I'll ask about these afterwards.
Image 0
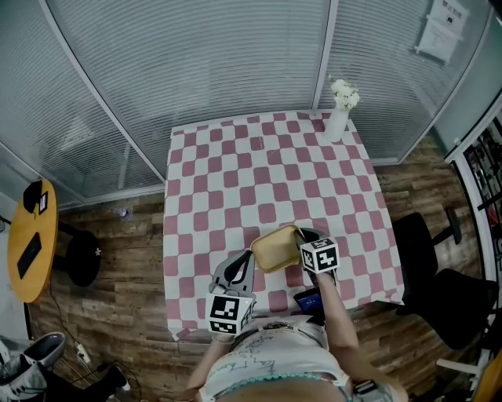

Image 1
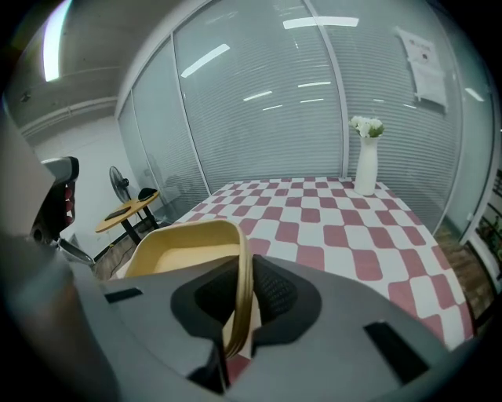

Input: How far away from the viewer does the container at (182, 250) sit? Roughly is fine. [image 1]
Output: 14 cm
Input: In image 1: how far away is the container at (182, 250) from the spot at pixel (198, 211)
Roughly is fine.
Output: 47 cm
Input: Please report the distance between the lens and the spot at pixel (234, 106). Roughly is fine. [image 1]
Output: 65 cm
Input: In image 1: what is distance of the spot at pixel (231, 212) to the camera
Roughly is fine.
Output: 50 cm
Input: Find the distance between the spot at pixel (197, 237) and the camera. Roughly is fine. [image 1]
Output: 14 cm
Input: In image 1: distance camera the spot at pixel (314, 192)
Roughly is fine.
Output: 51 cm
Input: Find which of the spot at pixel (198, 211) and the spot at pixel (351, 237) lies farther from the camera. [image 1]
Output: the spot at pixel (198, 211)
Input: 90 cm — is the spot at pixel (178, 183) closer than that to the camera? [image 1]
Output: no
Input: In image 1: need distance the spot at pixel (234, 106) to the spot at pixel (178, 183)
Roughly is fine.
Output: 105 cm
